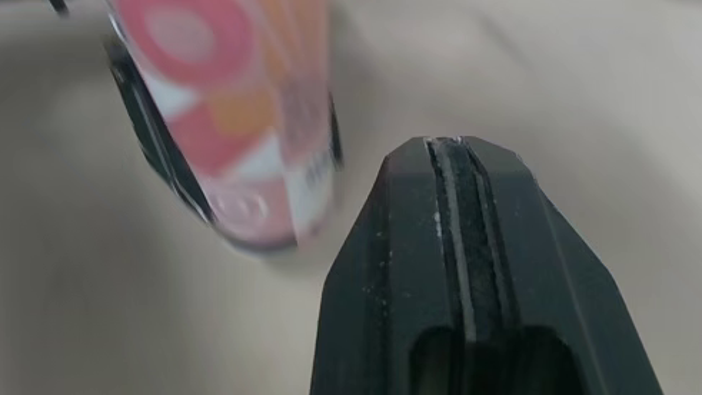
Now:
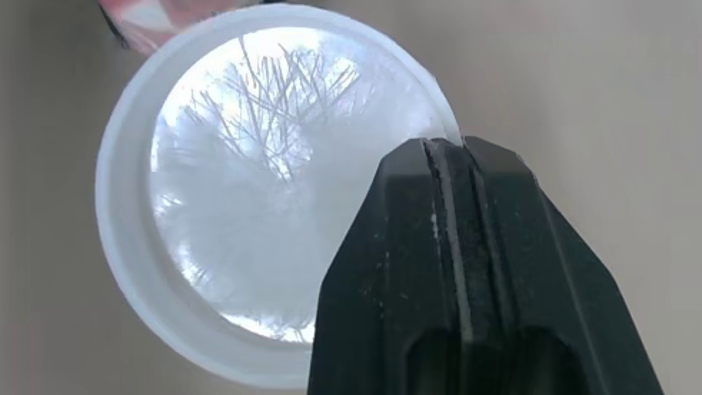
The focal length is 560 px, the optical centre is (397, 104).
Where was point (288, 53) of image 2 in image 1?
hidden
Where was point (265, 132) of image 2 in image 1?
hidden
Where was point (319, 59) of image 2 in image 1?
hidden
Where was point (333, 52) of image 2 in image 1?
hidden
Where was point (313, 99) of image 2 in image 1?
hidden
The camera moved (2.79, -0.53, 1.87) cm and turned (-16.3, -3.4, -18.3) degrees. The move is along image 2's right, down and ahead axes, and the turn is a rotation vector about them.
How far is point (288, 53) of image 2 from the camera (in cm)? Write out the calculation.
In image 1: hidden, so can't triangulate
Depth by eye ≈ 10.9 cm
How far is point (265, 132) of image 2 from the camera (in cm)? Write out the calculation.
In image 1: hidden, so can't triangulate
Depth by eye ≈ 10.9 cm
